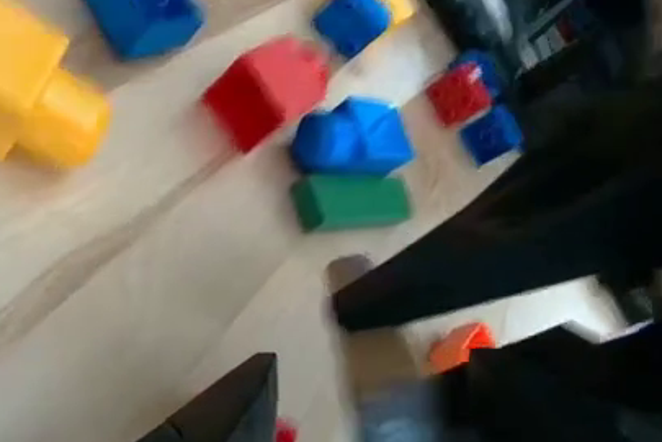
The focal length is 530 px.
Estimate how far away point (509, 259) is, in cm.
10.3
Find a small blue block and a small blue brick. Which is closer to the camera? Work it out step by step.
Small blue block: at (146, 12), depth ≈ 19.2 cm
Small blue brick: at (492, 136), depth ≈ 38.2 cm
Comparison: 19.2 < 38.2
Closer to the camera: small blue block
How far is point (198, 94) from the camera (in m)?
0.226
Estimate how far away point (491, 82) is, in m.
0.399
